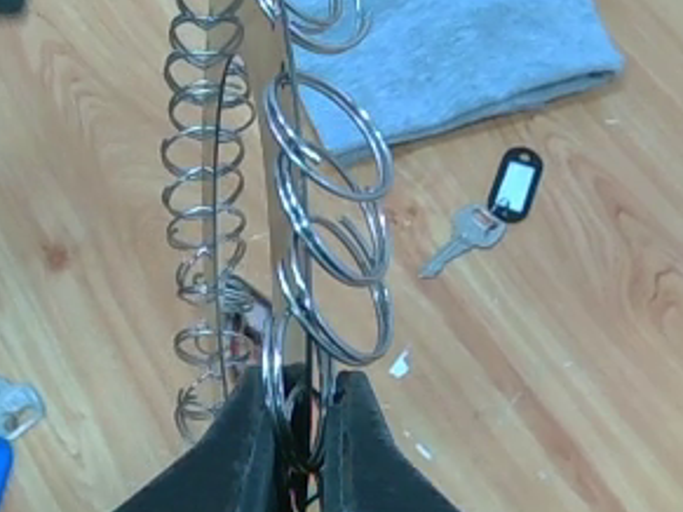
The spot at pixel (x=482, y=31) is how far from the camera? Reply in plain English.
The distance between the lens and the spot at pixel (x=482, y=31) is 19.1 inches.

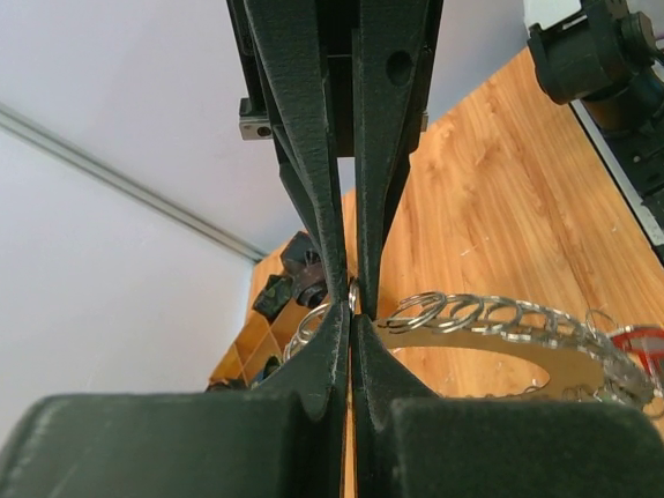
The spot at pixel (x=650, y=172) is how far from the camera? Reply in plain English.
The distance between the lens and the spot at pixel (x=650, y=172) is 16.1 inches.

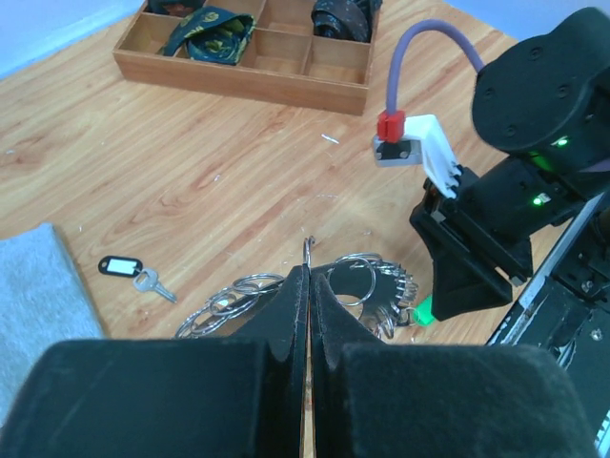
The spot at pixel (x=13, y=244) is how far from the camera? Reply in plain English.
The distance between the lens and the spot at pixel (x=13, y=244) is 15.3 inches.

